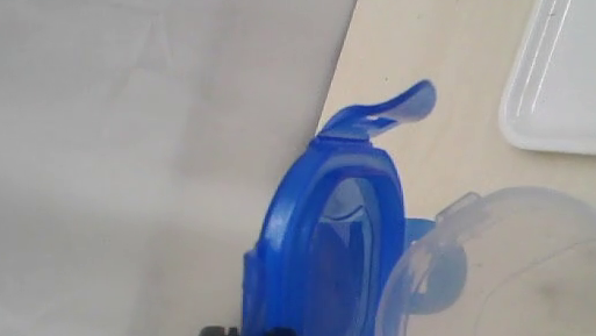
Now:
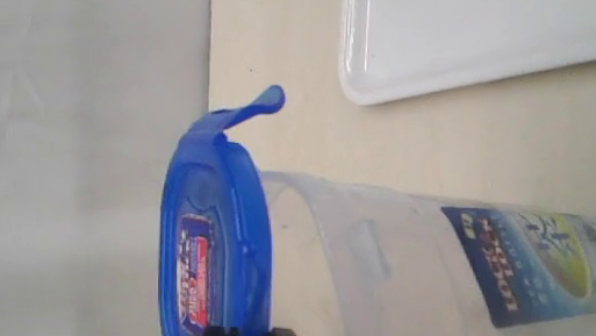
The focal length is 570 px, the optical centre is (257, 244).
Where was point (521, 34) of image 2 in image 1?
out of view
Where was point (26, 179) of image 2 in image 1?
[134, 130]
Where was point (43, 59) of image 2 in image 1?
[183, 17]
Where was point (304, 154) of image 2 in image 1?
[429, 179]
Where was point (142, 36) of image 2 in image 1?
[281, 18]
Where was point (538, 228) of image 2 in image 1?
out of view
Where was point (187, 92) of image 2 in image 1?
[308, 85]
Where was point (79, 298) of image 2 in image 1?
[151, 260]
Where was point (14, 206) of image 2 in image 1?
[116, 154]
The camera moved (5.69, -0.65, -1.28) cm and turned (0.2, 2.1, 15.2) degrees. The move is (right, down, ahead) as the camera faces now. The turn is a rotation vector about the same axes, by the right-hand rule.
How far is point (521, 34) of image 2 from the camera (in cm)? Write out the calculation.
Same point in image 1: out of view, so can't triangulate
Depth ≈ 27.0 cm
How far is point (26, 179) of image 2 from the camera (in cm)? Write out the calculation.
Same point in image 1: (134, 130)
Lens distortion: small
With the camera's turn undone = (134, 130) rotated by (-0.2, -2.1, -15.2) degrees = (87, 170)
Parallax in x = 87 − 26 = 61 px
Pixels from centre = 87 − 257 = -170 px
Depth = (focal length × move right − pixels from centre × move ahead) / parallax = (570 × 5.69 − (-170) × (-1.28)) / 61 = (3243.3 − 217.6) / 61 = 3025.7 / 61 = 49.6 cm
